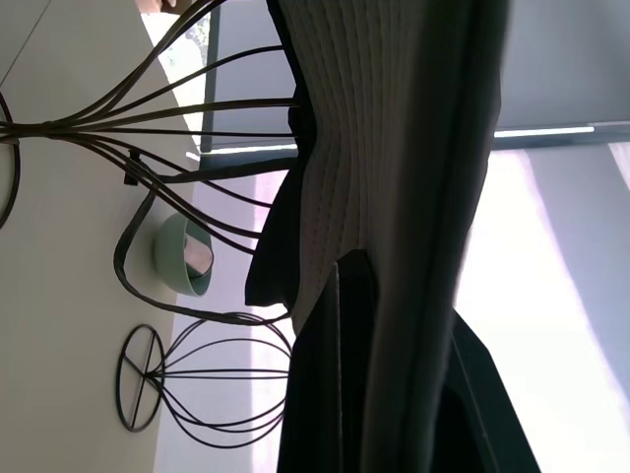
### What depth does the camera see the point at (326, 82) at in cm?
Close to 10.9 cm.

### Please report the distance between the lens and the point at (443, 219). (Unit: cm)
Maybe 6.1 cm.

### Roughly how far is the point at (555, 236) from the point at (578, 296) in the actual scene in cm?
That's roughly 14.3 cm.

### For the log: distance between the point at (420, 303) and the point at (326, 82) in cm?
Best guess: 7.1 cm.

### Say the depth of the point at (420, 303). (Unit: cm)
Somewhere near 6.4 cm.

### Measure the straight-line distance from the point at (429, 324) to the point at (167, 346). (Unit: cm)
Just about 56.6 cm.

